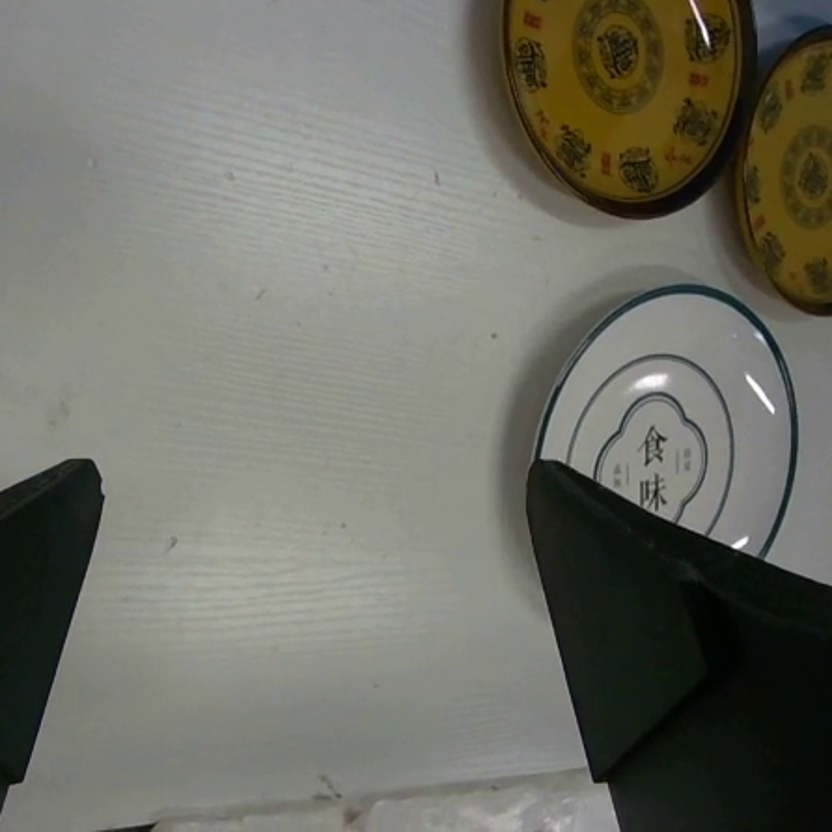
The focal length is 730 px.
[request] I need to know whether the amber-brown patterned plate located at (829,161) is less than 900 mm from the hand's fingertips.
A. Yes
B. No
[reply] A. Yes
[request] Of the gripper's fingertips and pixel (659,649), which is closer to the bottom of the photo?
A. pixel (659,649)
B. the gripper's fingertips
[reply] A. pixel (659,649)
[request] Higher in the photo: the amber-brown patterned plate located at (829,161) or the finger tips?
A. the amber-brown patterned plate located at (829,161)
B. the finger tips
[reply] A. the amber-brown patterned plate located at (829,161)
